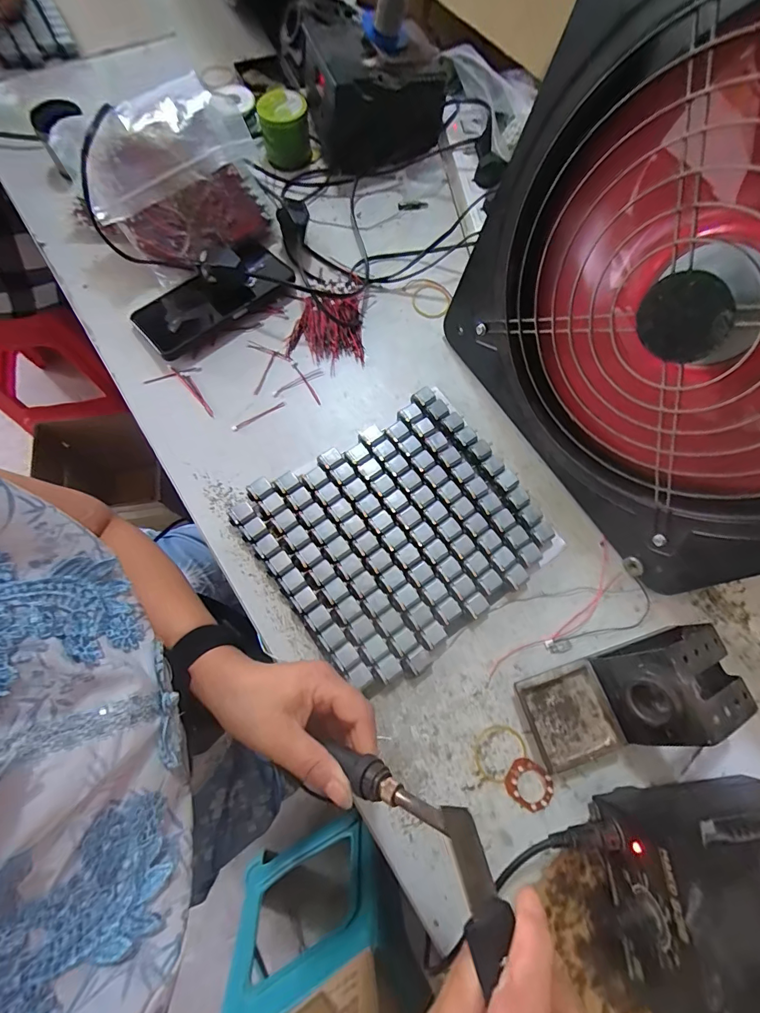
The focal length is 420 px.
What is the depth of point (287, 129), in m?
0.496
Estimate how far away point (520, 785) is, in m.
0.339
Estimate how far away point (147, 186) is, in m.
0.408
